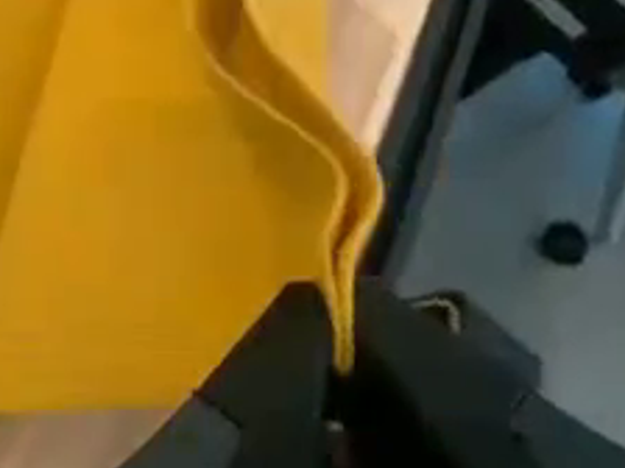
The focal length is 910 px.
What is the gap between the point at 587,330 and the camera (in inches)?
54.38

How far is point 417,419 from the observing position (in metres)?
0.073

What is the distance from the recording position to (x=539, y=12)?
0.598 m

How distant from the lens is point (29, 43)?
0.187m

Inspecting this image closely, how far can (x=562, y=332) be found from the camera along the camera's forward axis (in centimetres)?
134.7

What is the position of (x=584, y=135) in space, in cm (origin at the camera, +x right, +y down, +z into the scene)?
(44.4, -16.6, 151.3)

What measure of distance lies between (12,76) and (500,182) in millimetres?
1227

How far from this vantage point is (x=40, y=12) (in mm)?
190

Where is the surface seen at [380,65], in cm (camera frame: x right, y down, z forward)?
(1.9, -5.0, 26.3)

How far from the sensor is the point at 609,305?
4.683 ft

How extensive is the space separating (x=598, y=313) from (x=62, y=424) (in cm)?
131.4

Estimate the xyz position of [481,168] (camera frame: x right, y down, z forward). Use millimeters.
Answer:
(245, -99, 1345)

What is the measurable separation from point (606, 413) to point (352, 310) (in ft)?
4.434

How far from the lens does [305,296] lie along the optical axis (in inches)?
3.90

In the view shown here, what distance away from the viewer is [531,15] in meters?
0.603
